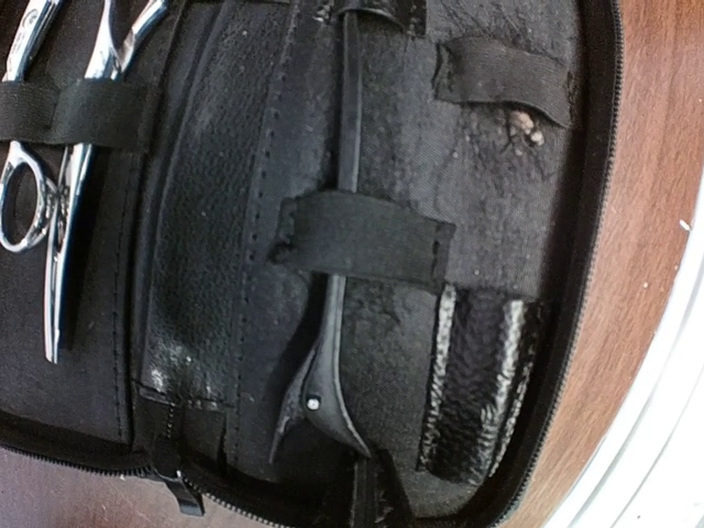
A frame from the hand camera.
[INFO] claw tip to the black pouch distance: 7.1 cm.
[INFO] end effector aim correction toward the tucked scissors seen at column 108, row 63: Left: 7.3 cm, up: 11.0 cm.
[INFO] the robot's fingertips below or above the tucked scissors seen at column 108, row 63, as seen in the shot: Below.
